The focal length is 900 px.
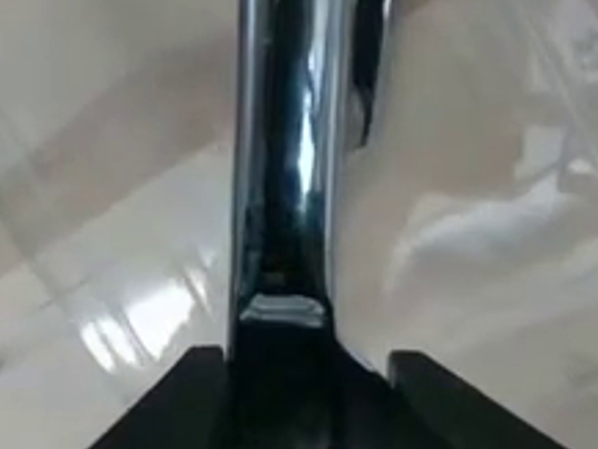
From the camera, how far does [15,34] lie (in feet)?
0.659

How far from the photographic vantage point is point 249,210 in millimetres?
99

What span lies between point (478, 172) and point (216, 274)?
64mm

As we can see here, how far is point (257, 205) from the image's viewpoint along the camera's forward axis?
99 millimetres

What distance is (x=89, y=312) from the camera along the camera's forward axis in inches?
8.61

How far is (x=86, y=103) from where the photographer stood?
203mm

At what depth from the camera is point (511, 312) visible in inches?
8.19

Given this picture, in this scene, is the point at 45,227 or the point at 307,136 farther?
the point at 45,227

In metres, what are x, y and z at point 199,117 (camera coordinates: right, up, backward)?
(-0.023, 0.024, -0.201)

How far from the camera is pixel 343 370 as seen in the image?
0.326 feet

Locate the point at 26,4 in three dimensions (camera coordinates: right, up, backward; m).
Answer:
(-0.062, 0.050, -0.198)

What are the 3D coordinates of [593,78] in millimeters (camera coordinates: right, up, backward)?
(60, 30, -191)

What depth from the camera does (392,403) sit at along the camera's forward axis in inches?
3.84

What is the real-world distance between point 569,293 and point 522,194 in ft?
0.084

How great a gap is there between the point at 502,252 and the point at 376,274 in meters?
0.029

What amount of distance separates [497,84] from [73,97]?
0.094 meters

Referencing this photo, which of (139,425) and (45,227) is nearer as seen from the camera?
(139,425)

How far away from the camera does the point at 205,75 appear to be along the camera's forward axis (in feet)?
0.650

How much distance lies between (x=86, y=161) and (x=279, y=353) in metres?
0.123
